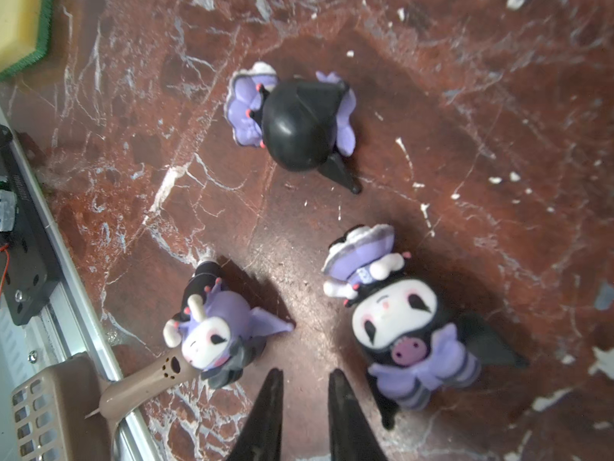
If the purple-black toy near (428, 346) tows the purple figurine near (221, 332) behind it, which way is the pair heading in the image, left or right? right
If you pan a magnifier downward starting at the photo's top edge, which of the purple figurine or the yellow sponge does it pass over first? the yellow sponge
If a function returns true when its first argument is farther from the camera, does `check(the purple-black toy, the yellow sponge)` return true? no
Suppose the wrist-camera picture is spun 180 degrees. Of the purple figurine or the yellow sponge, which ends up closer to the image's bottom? the yellow sponge
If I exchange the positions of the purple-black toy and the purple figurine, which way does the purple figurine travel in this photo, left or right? right
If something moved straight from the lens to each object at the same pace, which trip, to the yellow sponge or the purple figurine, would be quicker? the purple figurine
